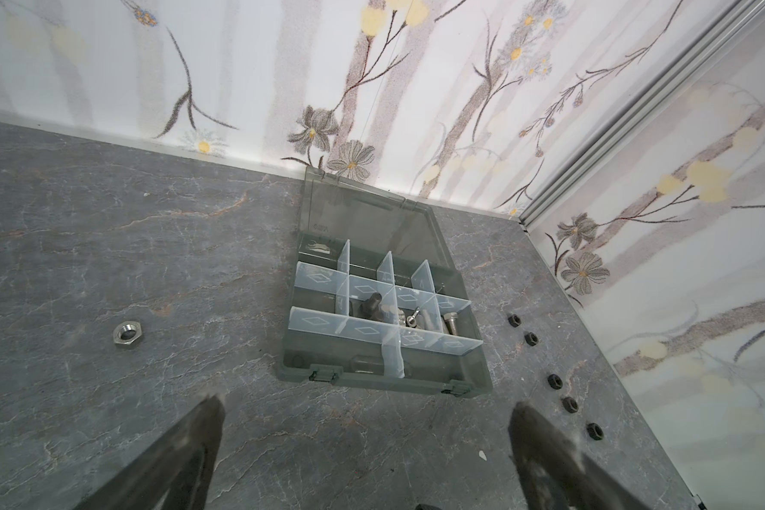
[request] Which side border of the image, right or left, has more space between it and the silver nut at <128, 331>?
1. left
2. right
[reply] 2. right
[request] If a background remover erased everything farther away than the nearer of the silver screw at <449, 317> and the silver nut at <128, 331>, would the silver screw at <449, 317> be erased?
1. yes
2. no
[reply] 1. yes
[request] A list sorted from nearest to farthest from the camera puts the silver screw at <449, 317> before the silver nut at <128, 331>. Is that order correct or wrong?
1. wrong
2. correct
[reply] 1. wrong
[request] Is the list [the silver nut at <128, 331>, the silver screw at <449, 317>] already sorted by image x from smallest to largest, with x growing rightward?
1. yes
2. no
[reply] 1. yes
